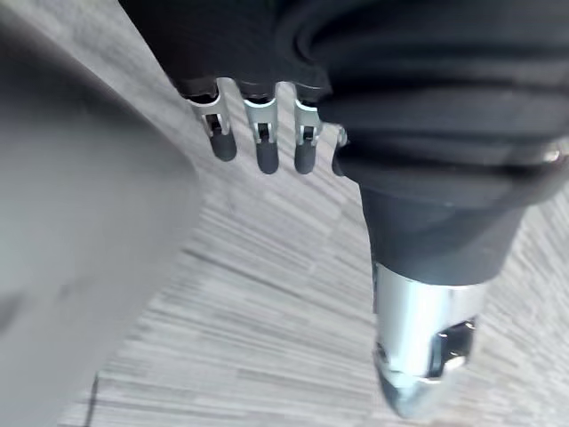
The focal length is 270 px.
Q: Less than 7 centimeters from the camera: is that where the spot at column 405, row 268 is? Answer in JSON.
A: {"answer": false}
Q: Less than 200 centimeters from the camera: is that where the spot at column 253, row 179 is? Answer in JSON.
A: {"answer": true}
Q: Less than 200 centimeters from the camera: is that where the spot at column 348, row 271 is? Answer in JSON.
A: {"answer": true}
Q: Less than 6.7 centimeters from the camera: is that where the spot at column 417, row 358 is? Answer in JSON.
A: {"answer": false}
Q: Less than 90 centimeters from the camera: is that where the spot at column 159, row 342 is? Answer in JSON.
A: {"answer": true}
Q: Less than 6.7 centimeters from the camera: is that where the spot at column 215, row 91 is? Answer in JSON.
A: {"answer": false}
Q: Calculate the distance from the spot at column 253, row 179 to the spot at column 435, row 230. (Unit: centimeters) Answer in JSON.
A: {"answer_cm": 63.0}
